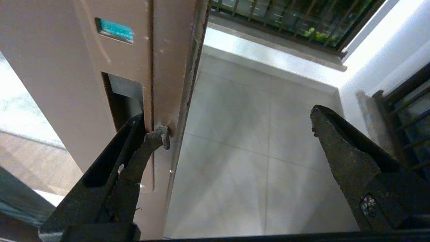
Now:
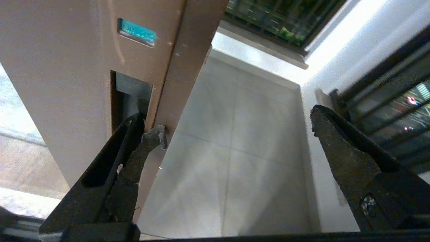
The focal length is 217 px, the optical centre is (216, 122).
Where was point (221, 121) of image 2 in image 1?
[257, 129]
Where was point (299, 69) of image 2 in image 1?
[337, 71]
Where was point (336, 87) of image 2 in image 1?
[381, 88]
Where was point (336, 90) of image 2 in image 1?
[380, 92]
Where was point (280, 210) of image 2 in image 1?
[325, 222]
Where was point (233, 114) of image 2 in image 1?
[269, 121]
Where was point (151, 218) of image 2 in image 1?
[192, 228]
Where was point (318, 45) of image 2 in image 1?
[357, 46]
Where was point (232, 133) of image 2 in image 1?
[269, 141]
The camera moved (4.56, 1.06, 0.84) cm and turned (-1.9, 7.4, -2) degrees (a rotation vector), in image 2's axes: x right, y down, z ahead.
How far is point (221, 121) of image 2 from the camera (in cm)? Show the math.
In image 1: (257, 129)
Lens distortion: small
Corrected for the turn = (257, 129) rotated by (1.9, -7.4, 2) degrees = (228, 123)
Shift in x = 228 - 221 = 7 px, too small to triangulate
Depth ≈ 135.0 cm
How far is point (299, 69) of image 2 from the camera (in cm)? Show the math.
In image 1: (337, 71)
Lens distortion: small
Corrected for the turn = (337, 71) rotated by (1.9, -7.4, 2) degrees = (305, 70)
Shift in x = 305 - 299 = 6 px, too small to triangulate
Depth ≈ 168.7 cm
